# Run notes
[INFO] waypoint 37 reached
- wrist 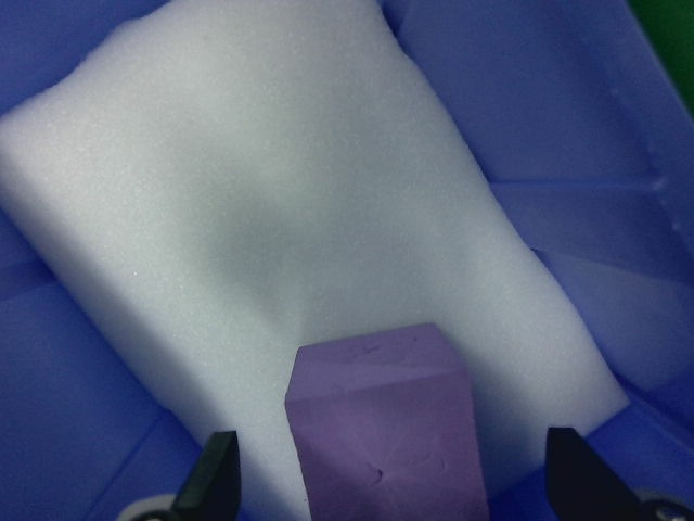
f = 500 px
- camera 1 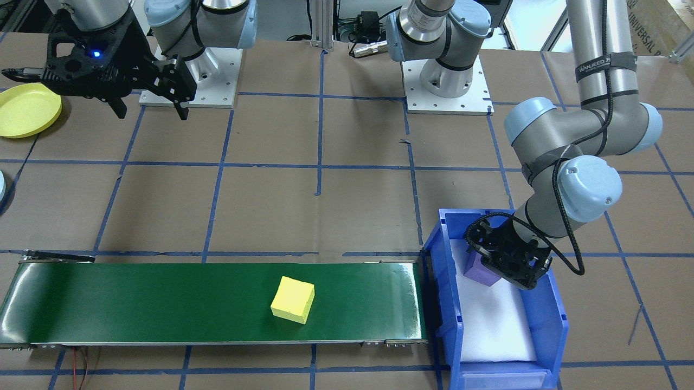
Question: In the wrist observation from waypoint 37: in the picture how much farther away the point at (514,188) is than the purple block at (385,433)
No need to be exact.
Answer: about 26 millimetres

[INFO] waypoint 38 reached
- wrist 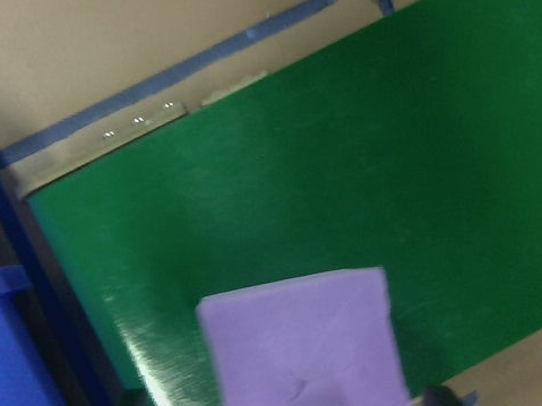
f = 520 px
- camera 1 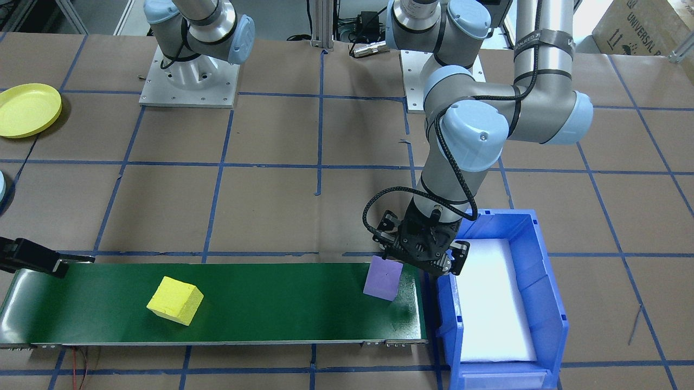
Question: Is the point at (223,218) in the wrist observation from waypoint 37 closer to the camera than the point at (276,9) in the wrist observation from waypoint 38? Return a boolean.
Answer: true

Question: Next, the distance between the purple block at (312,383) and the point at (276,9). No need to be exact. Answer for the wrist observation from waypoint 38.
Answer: about 201 millimetres

